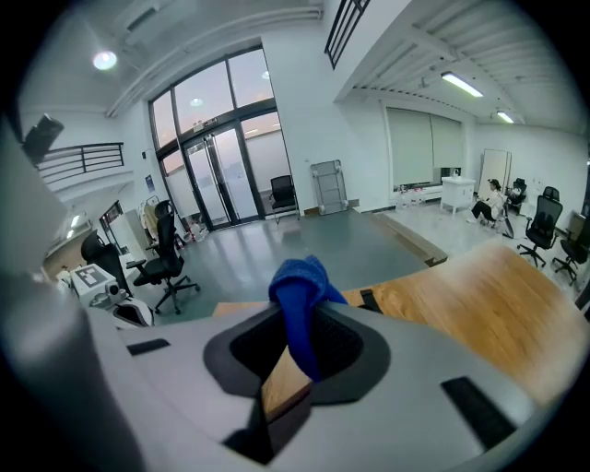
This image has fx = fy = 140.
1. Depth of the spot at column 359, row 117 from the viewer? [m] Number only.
2.41
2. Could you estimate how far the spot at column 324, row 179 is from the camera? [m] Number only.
2.88
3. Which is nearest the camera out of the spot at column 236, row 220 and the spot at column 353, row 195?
spot at column 353, row 195
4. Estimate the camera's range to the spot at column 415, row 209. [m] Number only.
2.84
